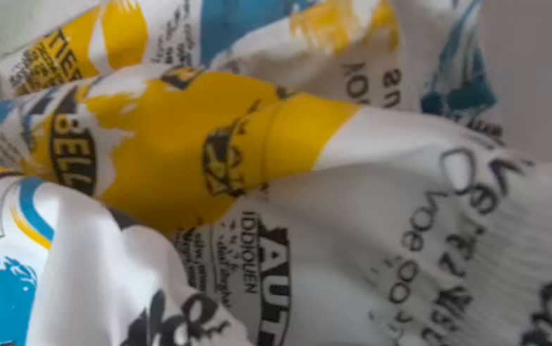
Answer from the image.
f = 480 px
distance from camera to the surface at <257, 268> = 5 in.
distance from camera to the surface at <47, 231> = 4 in.
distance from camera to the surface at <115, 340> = 3 in.
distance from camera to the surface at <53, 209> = 4 in.
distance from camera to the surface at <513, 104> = 6 in.
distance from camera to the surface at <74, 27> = 8 in.
